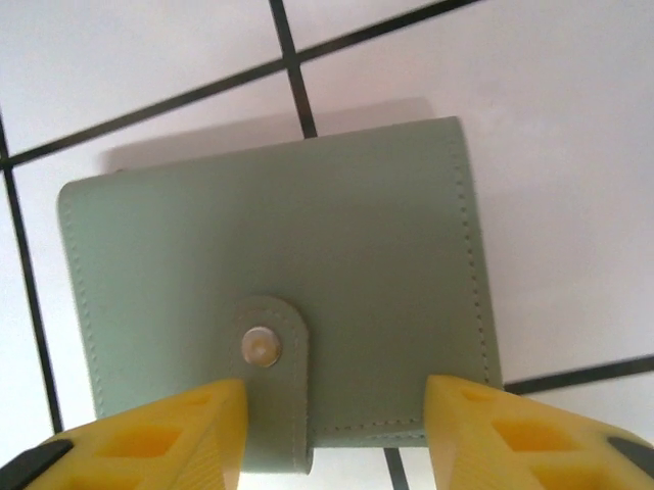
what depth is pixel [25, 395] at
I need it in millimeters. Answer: 127 mm
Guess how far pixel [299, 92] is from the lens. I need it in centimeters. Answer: 11.3 cm
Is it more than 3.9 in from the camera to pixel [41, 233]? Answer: yep
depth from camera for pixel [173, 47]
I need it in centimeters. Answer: 12.0 cm
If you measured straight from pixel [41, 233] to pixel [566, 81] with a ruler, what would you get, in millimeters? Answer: 158 mm
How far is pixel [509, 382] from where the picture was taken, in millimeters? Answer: 101 mm
